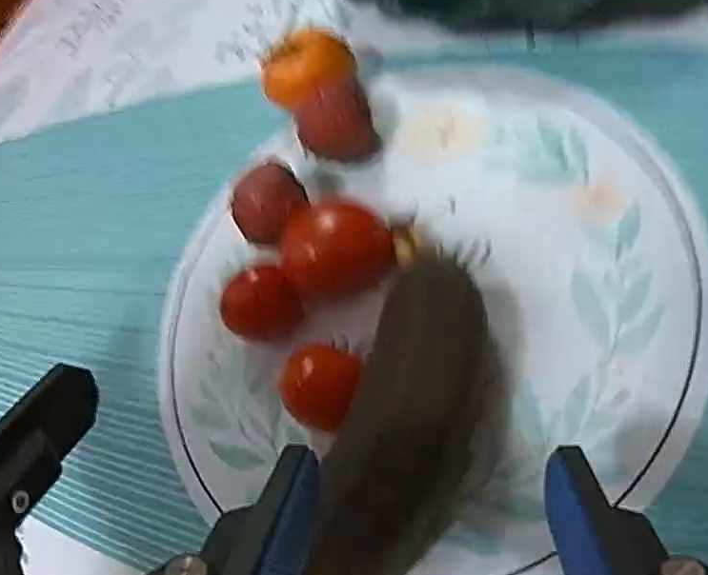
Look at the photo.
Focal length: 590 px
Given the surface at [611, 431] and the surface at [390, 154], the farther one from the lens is the surface at [390, 154].
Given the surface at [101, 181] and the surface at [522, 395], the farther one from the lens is the surface at [101, 181].
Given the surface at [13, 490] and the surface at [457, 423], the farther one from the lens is the surface at [457, 423].
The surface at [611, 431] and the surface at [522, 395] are 3 cm apart.
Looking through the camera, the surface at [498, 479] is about 16 cm away.
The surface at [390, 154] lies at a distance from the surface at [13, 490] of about 18 cm.
